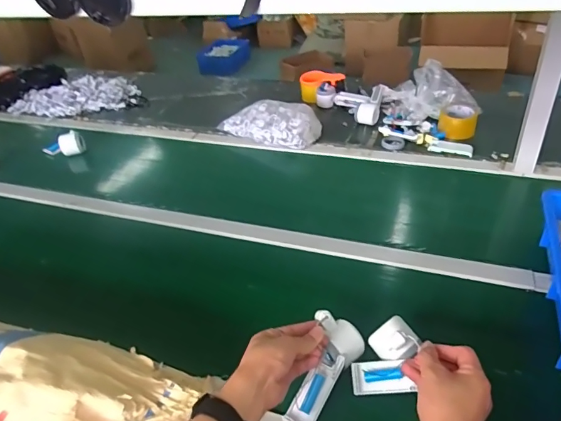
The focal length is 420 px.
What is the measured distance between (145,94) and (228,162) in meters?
0.569

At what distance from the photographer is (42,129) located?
1456 mm

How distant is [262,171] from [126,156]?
462mm

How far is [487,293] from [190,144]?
0.958 metres

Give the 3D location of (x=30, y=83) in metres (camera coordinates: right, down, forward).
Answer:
(-1.045, -0.539, 1.841)

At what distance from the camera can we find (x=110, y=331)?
1271mm

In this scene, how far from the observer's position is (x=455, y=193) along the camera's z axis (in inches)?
36.29

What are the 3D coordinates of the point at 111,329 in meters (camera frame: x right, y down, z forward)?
(-0.487, 0.345, 1.272)

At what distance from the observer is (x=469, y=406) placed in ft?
1.370

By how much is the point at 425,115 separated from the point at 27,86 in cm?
161.1

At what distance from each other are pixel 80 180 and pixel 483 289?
4.023ft

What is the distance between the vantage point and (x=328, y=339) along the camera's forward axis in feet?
1.867

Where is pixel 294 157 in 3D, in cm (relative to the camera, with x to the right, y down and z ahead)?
(4.6, -15.3, 120.5)

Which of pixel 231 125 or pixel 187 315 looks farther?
pixel 187 315

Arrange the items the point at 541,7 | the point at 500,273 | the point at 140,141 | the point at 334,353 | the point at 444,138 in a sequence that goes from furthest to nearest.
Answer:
the point at 140,141 > the point at 444,138 > the point at 500,273 > the point at 334,353 > the point at 541,7

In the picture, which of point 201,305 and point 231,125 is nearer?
point 231,125

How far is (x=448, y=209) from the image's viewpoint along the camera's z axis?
0.928m

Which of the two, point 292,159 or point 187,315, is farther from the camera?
point 187,315

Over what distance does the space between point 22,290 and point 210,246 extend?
547 mm

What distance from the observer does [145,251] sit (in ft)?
4.168

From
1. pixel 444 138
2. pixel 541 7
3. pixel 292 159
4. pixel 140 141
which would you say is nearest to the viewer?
pixel 541 7

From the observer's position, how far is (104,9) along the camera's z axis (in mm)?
279

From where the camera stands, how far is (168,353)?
142.8 centimetres
